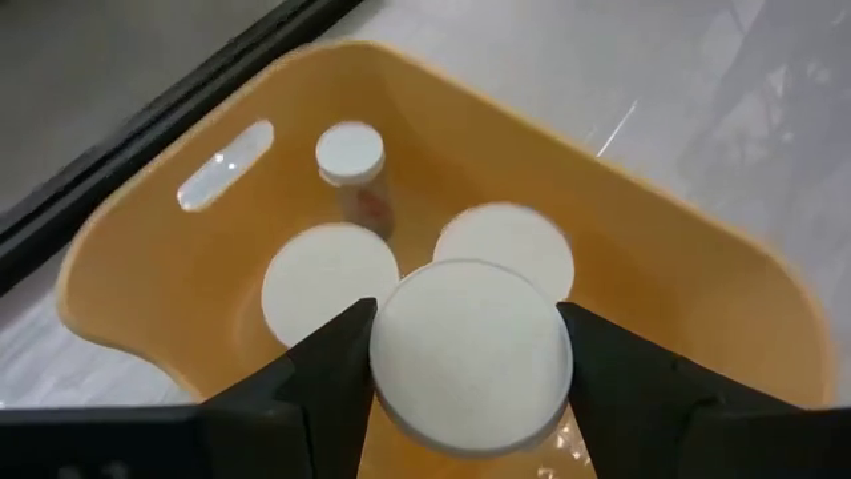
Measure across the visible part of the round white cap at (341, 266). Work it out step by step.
True size: about 4.5 cm
Endpoints: (262, 306), (386, 245)
Apparent size = sqrt((386 - 262)^2 + (306 - 245)^2) = 138 px
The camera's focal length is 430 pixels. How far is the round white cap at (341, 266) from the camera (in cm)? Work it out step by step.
Depth = focal length * true size / apparent size = 430 * 4.5 / 138 = 14.0 cm
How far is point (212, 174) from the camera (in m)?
0.168
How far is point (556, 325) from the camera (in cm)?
9.6
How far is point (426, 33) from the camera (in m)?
0.286
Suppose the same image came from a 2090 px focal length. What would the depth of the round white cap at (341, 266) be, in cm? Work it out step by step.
Depth = focal length * true size / apparent size = 2090 * 4.5 / 138 = 68.2 cm
